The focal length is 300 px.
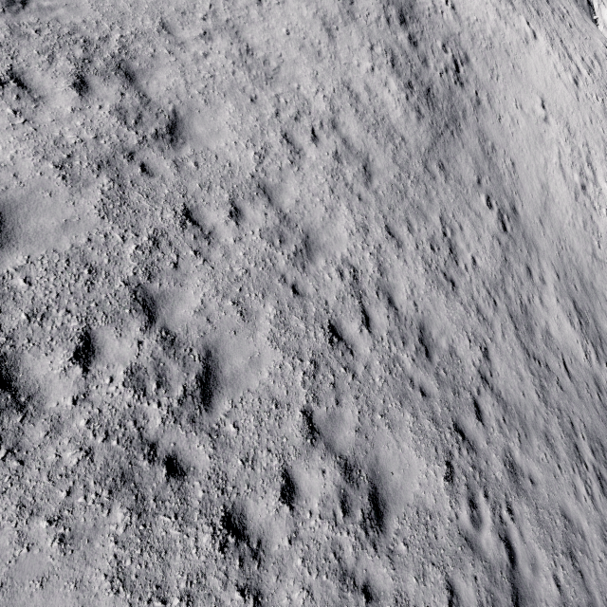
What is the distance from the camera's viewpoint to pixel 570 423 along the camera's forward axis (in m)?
10.1

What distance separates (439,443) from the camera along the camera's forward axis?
725 cm

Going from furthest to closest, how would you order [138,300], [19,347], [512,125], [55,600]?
[512,125], [138,300], [19,347], [55,600]

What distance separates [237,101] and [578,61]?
31.7 metres

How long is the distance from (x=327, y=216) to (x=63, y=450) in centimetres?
732

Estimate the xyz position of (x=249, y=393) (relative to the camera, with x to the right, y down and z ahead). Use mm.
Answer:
(-1012, 1692, 5730)

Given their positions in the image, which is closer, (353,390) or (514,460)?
(353,390)

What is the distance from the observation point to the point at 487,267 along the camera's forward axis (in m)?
11.2

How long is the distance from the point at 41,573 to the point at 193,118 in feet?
28.9

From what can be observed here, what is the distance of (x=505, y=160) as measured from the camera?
14.8 meters

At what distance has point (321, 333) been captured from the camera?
6.94 metres

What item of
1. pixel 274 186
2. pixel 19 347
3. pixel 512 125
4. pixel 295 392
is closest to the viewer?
pixel 19 347

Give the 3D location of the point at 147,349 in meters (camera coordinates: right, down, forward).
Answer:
(-2.70, 0.80, 5.25)

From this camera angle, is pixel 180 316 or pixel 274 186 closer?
pixel 180 316

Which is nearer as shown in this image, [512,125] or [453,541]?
[453,541]

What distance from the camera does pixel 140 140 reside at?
667cm

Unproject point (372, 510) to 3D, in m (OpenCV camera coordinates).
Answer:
(1.34, 4.04, 5.92)

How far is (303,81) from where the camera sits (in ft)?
32.5

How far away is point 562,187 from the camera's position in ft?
55.9

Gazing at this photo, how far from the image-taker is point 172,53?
26.0ft

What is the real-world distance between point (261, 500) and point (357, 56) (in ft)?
48.1

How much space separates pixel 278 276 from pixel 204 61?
6.51m

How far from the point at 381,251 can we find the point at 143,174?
248 inches
